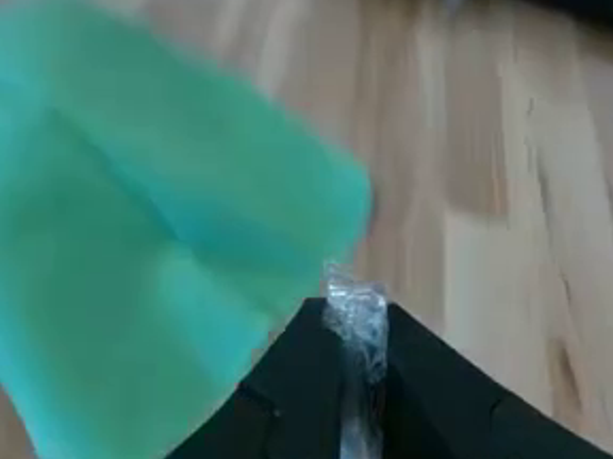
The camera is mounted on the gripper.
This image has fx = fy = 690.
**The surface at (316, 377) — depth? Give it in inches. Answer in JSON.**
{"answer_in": 3.1}

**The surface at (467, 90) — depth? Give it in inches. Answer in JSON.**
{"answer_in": 14.5}

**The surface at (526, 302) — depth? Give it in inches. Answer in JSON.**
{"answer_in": 11.4}

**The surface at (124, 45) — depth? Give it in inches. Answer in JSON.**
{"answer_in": 12.3}

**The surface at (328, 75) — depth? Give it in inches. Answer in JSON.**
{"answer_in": 13.6}

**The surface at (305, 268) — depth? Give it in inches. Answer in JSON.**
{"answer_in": 10.5}

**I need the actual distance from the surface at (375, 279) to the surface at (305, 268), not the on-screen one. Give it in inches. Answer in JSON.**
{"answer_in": 1.2}

